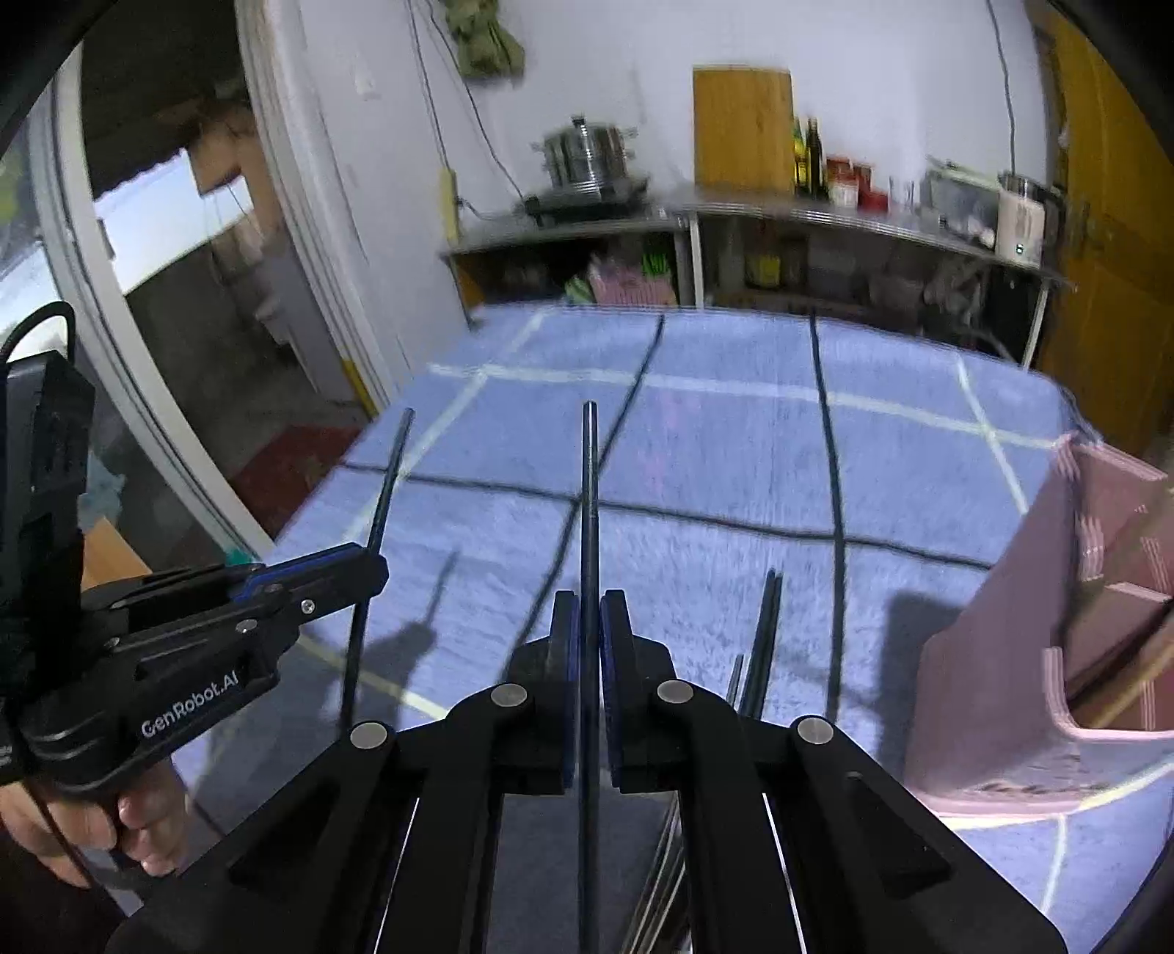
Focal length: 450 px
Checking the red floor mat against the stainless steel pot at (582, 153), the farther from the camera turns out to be the red floor mat.
